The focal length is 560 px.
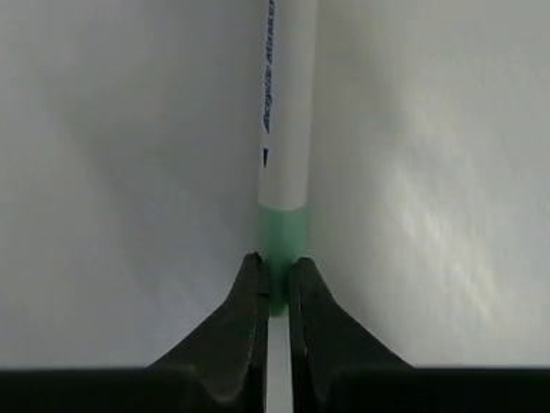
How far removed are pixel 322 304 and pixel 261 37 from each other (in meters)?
0.072

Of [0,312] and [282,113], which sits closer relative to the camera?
[282,113]

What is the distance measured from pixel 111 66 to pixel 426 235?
0.095 metres

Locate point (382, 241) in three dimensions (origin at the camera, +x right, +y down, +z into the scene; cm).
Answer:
(2.9, 0.9, 15.3)

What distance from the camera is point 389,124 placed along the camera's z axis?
0.478ft

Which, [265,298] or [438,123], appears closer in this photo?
[265,298]

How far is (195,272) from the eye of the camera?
159mm

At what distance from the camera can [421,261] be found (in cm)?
15.4

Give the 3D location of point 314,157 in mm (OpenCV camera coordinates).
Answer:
(10, -13, 149)

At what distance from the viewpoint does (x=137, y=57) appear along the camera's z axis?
146 millimetres

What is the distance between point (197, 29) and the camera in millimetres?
143

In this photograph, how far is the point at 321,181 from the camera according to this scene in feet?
0.494

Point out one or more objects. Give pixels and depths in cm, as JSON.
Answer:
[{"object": "white marker", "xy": [288, 23], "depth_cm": 12.9}]

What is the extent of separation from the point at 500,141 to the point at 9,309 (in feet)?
0.479

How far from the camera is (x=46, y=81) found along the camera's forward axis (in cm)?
14.9

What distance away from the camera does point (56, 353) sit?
0.552 feet

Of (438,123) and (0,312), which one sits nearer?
(438,123)

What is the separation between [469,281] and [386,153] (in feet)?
0.141
